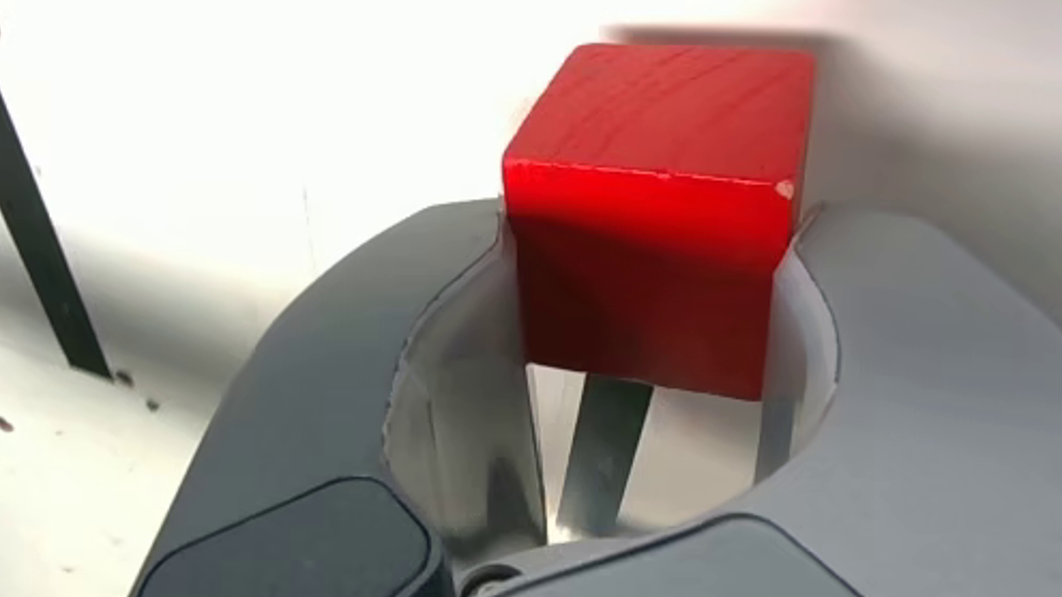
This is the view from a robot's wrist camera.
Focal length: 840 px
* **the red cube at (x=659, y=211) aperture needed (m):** 0.037
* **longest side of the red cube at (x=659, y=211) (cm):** 5.2
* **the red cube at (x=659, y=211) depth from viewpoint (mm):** 105
